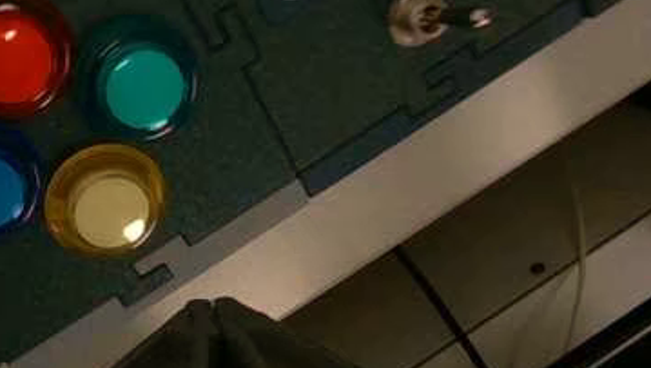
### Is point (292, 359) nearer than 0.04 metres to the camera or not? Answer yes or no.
no

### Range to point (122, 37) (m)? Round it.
0.19 metres

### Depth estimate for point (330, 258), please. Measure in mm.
351 millimetres

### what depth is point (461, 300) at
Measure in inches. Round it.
20 inches

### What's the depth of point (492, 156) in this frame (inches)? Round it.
15 inches

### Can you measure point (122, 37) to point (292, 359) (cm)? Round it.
11 centimetres

